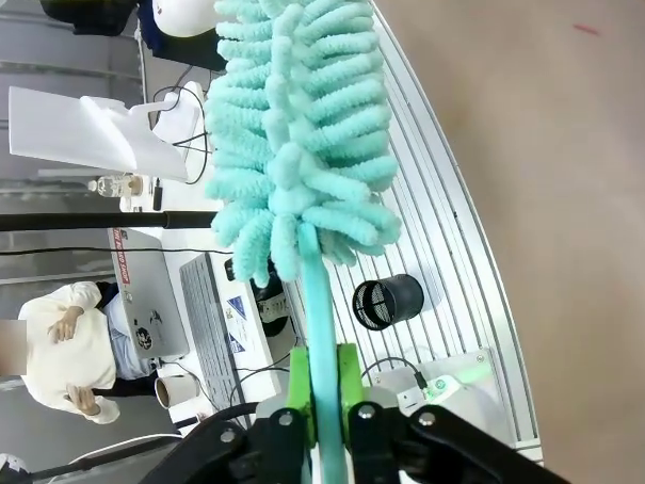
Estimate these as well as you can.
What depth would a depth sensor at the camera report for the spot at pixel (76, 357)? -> 127.9 cm.
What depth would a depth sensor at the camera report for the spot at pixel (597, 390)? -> 33.1 cm.
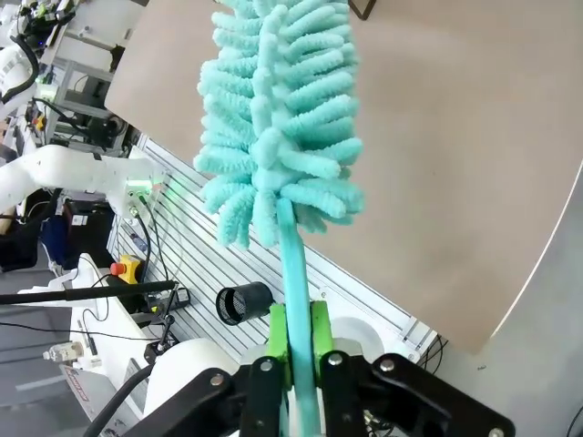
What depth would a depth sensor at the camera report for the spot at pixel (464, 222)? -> 38.9 cm.
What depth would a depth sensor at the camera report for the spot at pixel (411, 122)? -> 42.6 cm.
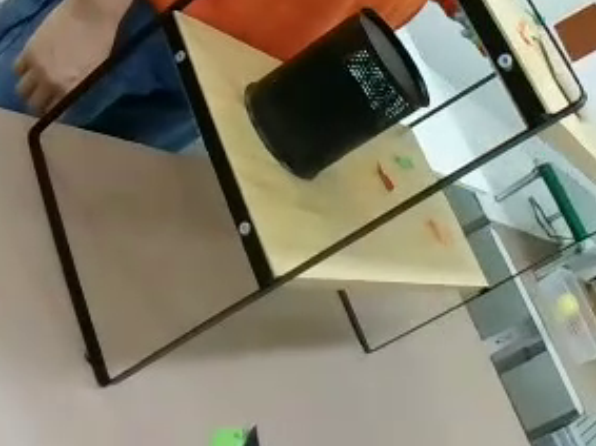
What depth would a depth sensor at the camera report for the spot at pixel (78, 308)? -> 53.1 cm.
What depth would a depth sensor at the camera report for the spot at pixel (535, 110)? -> 37.9 cm.
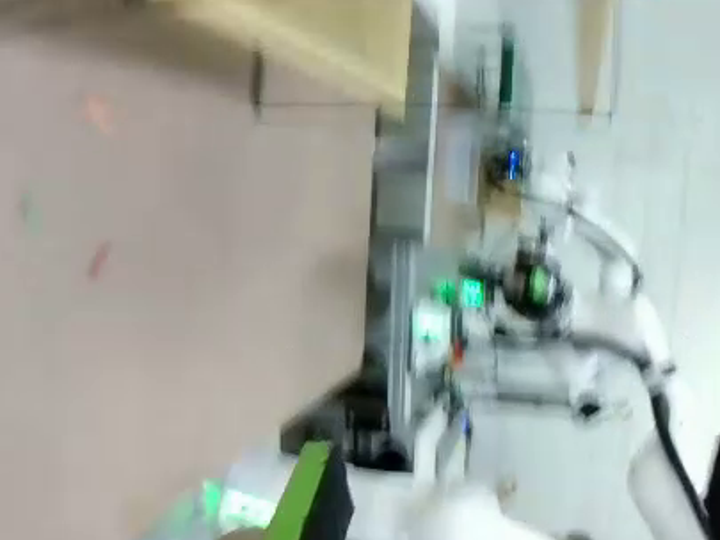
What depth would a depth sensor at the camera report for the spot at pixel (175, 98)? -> 54.7 cm.
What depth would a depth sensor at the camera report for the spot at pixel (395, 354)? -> 179.8 cm.
